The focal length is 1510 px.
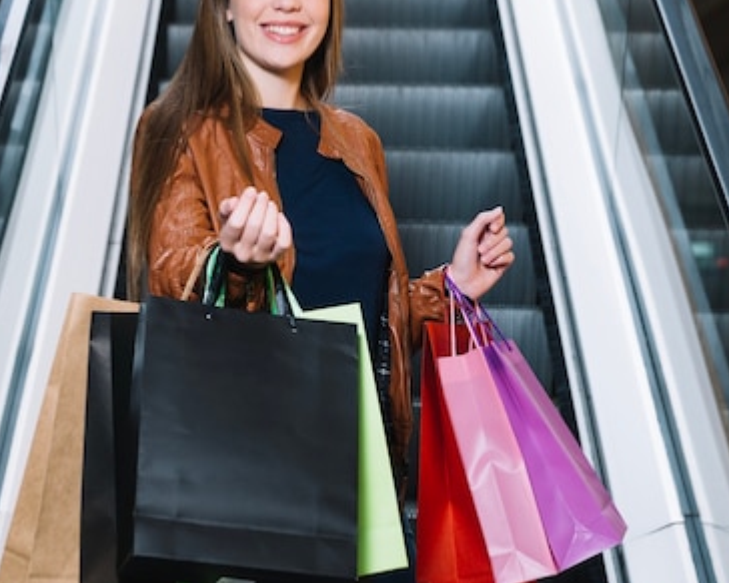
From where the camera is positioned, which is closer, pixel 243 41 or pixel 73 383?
pixel 73 383

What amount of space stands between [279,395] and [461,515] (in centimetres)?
37

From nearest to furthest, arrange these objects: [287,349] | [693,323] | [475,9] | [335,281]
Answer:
[287,349], [335,281], [693,323], [475,9]

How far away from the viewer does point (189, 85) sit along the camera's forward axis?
1.90 m

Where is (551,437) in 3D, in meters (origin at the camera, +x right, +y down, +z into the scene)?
(0.22, 0.17, 1.82)

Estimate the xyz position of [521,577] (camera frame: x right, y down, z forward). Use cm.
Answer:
(18, 33, 173)

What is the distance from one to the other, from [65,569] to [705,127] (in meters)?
1.73

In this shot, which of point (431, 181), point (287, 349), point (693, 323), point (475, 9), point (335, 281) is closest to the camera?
point (287, 349)

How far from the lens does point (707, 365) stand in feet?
9.84

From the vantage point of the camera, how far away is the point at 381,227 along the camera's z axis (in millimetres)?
1901

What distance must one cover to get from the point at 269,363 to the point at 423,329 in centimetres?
49

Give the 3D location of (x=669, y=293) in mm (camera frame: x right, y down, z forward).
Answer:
(671, 4, 3347)

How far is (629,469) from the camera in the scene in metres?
3.18

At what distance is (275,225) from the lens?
1.55m

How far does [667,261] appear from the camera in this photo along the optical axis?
342cm

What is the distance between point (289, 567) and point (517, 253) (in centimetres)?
289

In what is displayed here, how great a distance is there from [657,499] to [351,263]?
1.43m

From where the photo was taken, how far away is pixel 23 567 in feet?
5.33

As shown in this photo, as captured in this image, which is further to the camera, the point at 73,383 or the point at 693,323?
the point at 693,323

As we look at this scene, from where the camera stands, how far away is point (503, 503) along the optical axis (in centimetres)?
175

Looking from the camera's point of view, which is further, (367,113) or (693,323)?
(367,113)

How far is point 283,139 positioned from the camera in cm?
191

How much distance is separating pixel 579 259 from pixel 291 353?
7.68ft
